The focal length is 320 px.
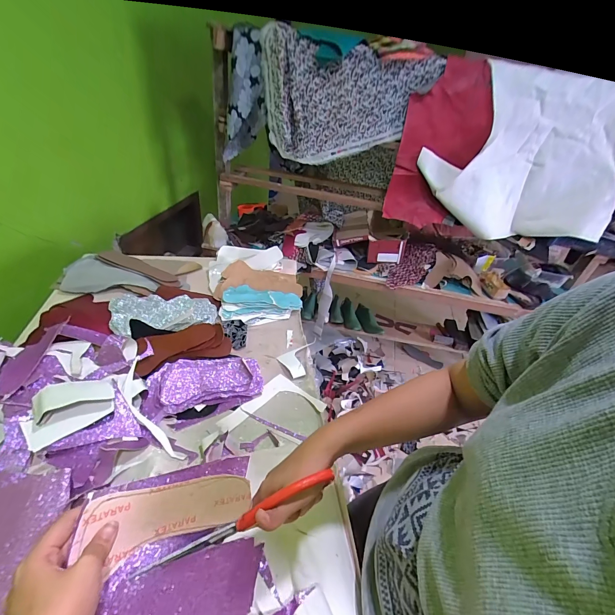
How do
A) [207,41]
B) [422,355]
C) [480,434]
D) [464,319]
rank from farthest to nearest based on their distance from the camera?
[464,319] → [422,355] → [207,41] → [480,434]

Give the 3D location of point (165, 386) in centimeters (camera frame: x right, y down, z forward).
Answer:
(-26.0, 14.5, 58.0)

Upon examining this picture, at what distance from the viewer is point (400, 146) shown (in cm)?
108.6

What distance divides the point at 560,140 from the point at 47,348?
1529 mm

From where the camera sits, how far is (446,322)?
67.84 inches

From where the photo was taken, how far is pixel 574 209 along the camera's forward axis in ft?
3.578

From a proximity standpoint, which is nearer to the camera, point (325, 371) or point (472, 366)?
point (472, 366)

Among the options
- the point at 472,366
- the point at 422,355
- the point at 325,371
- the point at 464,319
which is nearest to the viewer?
the point at 472,366

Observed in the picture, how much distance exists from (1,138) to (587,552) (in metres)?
2.213

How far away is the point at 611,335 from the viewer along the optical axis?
21.7 cm

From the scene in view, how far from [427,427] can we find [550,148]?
1154 mm

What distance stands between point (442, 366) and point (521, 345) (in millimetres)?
1620

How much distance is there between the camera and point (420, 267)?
1.292m

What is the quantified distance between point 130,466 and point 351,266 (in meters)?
1.022

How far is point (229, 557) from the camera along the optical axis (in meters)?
0.321

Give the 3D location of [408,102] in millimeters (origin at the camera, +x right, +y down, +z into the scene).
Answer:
(345, -701, 1081)

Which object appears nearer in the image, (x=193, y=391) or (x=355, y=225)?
(x=193, y=391)

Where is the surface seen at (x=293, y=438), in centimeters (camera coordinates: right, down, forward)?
(-2.5, 22.9, 55.5)

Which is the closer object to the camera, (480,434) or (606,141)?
(480,434)

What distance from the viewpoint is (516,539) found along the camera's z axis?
201mm

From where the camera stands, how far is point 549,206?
1108 mm

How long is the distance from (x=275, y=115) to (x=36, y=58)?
0.934m

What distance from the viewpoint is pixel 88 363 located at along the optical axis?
58.6 centimetres
